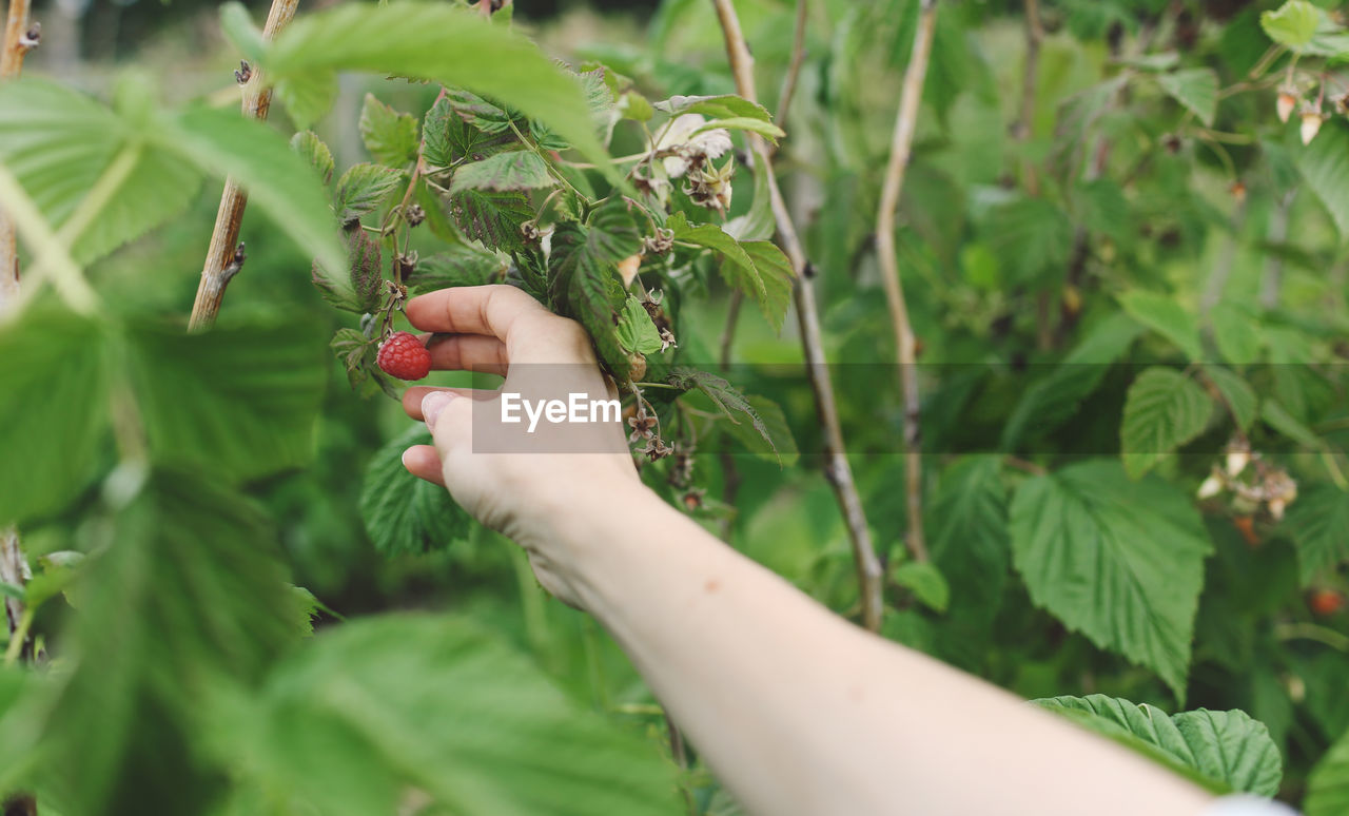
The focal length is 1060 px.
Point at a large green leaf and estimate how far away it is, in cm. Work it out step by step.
Position in the image: (443, 730)
Edges: (256, 701), (669, 771)
Size in the image = √((669 - 256)² + (771 - 701)²) = 419 px
Physical size ≈ 9.9 cm
Depth = focal length · physical size / size in the image = 1060 · 9.9 / 419 = 25.0 cm
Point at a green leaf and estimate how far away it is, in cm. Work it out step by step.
Position in the image: (1185, 740)
Edges: (1034, 700), (1282, 771)
Size in the image = √((1282 - 1034)² + (771 - 700)²) = 258 px
Physical size ≈ 9.1 cm
Depth = focal length · physical size / size in the image = 1060 · 9.1 / 258 = 37.4 cm
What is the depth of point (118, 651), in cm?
24.2
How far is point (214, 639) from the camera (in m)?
0.255
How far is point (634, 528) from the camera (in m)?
0.350
